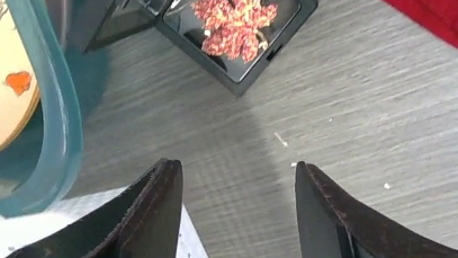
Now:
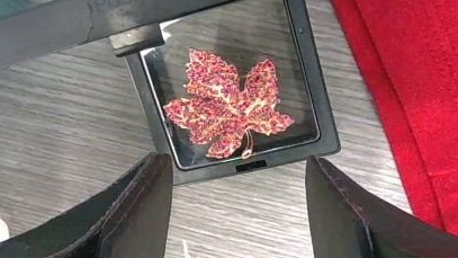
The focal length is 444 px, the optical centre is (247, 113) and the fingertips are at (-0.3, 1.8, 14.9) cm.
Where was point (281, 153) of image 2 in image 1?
[286, 31]
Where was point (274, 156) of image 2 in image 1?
[283, 36]
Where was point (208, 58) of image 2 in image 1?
[203, 1]
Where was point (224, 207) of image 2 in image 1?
[284, 94]
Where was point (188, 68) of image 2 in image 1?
[197, 15]
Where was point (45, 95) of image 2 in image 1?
[146, 92]
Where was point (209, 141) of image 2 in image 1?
[239, 52]
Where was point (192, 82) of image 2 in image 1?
[205, 22]
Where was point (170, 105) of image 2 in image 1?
[203, 45]
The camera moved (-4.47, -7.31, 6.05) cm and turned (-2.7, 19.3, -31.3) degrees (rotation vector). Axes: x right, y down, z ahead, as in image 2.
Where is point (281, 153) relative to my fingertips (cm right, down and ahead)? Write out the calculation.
In image 1: (286, 31)
Lens distortion: small
Corrected for the turn = (286, 31) rotated by (2.7, -19.3, 31.3) degrees = (186, 1)
Parallax in y = 1 - 153 = -152 px
Pixels from centre = 1 - 113 = -112 px
Depth = (focal length × move down - pixels from centre × move ahead) / parallax = (444 × (-7.31) - (-112) × 6.05) / (-152) = (-3245.64 - (-677.6)) / (-152) = -2568.04 / (-152) = 16.9 cm
Right of the camera = (x - centre x) × depth / focal length = (281 - 247) × 16.9 / 444 = 1.3 cm
Down from the camera = (y - centre y) × depth / focal length = (153 - 113) × 16.9 / 444 = 1.5 cm
Offset = (right, down, depth) - fingertips = (1.3, 1.5, 16.9) - (-0.3, 1.8, 14.9) = (1.6, -0.3, 2.0) cm
Between the fingers? maybe
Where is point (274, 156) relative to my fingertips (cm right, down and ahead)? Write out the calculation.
In image 1: (283, 36)
Lens distortion: small
Corrected for the turn = (283, 36) rotated by (2.7, -19.3, 31.3) degrees = (180, 4)
Parallax in y = 4 - 156 = -152 px
Pixels from centre = 4 - 113 = -109 px
Depth = (focal length × move down - pixels from centre × move ahead) / parallax = (444 × (-7.31) - (-109) × 6.05) / (-152) = (-3245.64 - (-659.45)) / (-152) = -2586.19 / (-152) = 17.0 cm
Right of the camera = (x - centre x) × depth / focal length = (274 - 247) × 17.0 / 444 = 1.0 cm
Down from the camera = (y - centre y) × depth / focal length = (156 - 113) × 17.0 / 444 = 1.6 cm
Offset = (right, down, depth) - fingertips = (1.0, 1.6, 17.0) - (-0.3, 1.8, 14.9) = (1.3, -0.2, 2.1) cm
Between the fingers? maybe
